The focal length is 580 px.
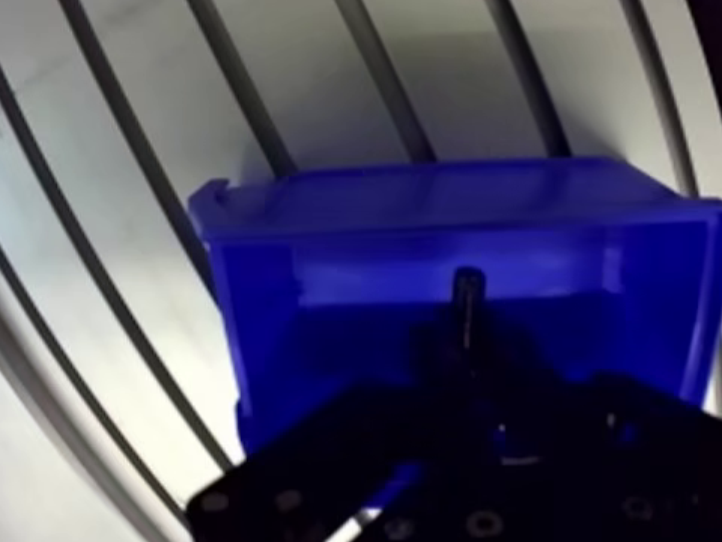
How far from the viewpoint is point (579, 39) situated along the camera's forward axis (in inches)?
7.56

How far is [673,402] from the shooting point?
0.386 feet

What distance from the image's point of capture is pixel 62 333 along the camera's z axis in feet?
0.836

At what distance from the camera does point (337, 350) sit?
0.235 m

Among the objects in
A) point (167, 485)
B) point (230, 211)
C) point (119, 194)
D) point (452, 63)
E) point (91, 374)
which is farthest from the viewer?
point (167, 485)

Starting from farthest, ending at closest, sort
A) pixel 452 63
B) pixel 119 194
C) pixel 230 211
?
pixel 119 194, pixel 452 63, pixel 230 211

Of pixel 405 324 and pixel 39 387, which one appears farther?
pixel 39 387

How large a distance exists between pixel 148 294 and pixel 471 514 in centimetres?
19.9

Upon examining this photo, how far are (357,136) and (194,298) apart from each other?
0.099 m

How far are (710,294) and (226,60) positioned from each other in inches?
7.43

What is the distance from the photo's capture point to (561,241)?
220 mm

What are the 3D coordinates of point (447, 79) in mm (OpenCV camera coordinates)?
(32, -70, 202)

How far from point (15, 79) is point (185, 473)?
0.699 feet

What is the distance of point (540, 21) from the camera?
0.625 ft

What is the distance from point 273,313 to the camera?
224 millimetres

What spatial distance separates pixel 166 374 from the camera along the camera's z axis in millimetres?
265

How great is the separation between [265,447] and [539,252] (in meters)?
0.150

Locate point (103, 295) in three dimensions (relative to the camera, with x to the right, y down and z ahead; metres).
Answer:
(-0.118, 0.011, 0.246)

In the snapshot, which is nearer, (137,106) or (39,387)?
(137,106)

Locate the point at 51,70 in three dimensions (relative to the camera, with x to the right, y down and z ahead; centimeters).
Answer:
(-13.0, -8.4, 20.7)

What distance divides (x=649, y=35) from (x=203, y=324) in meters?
0.223

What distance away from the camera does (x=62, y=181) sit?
225 mm
